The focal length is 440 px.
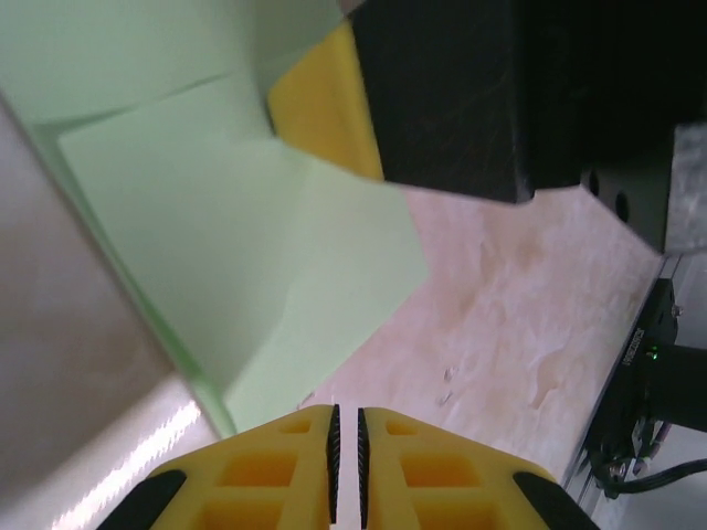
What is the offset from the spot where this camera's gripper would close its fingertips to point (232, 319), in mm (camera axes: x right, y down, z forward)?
(-32, -20, 26)

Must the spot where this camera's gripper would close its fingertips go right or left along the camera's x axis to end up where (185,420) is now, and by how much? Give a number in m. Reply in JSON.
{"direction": "left", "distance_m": 0.043}

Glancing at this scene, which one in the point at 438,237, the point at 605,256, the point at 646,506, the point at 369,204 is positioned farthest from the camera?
the point at 646,506

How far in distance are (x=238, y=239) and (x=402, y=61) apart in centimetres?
6.2

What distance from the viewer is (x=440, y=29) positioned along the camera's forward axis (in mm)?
85

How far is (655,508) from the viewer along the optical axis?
0.409 meters

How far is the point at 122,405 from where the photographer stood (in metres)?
0.102

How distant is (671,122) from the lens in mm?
71

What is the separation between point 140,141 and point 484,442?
19.6cm

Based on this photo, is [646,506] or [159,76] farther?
[646,506]

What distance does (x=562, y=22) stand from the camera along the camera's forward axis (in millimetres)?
87

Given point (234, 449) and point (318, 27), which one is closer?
point (234, 449)

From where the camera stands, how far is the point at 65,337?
0.094 meters

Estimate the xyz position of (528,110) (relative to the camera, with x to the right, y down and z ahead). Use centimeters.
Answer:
(3.9, -3.4, 9.3)

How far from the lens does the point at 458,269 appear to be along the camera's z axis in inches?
7.45

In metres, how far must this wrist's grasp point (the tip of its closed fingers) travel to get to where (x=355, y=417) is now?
0.062

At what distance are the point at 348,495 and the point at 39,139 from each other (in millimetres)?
140

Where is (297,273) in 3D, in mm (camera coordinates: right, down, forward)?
(-15, 1, 134)

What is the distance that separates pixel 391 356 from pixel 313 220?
2.42 inches

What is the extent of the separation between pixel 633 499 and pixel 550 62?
1.422 ft

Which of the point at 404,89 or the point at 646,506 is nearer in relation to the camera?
the point at 404,89

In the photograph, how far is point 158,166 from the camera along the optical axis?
0.105 meters

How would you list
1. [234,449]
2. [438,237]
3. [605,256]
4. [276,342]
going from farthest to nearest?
[605,256] > [438,237] > [276,342] > [234,449]

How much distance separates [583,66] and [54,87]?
11.1cm

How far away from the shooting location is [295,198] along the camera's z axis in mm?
132

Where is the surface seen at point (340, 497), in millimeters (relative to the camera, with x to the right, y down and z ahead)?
(-2, 79, 149)

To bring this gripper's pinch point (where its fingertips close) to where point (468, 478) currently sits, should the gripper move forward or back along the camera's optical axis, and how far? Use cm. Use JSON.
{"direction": "back", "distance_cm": 2.6}
